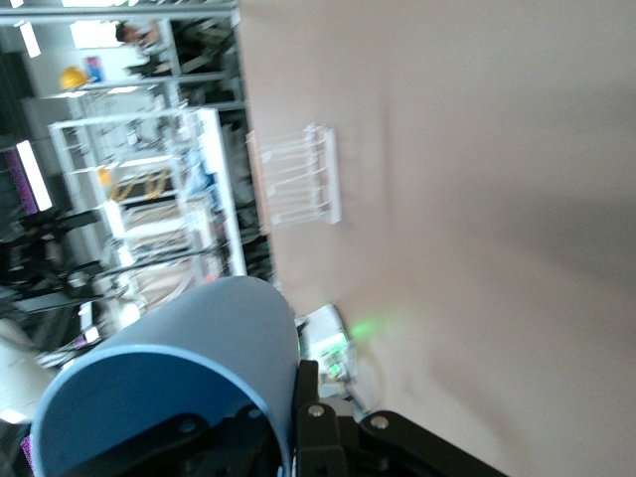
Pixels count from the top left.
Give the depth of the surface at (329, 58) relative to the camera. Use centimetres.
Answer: 85.8 centimetres from the camera.
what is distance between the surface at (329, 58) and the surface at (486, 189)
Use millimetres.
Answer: Around 521 millimetres.
